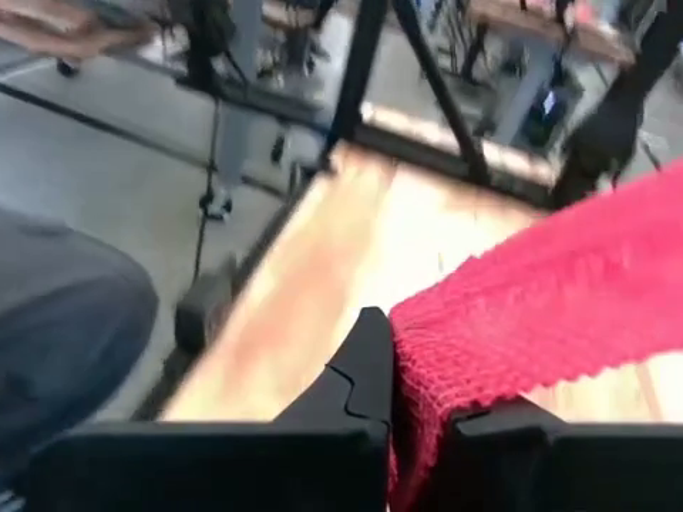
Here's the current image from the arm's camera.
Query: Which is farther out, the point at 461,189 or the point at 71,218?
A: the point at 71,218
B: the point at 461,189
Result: A
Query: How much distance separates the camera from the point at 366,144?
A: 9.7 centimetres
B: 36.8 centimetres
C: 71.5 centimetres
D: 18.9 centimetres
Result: C
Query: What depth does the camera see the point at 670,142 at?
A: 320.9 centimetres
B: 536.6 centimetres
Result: A
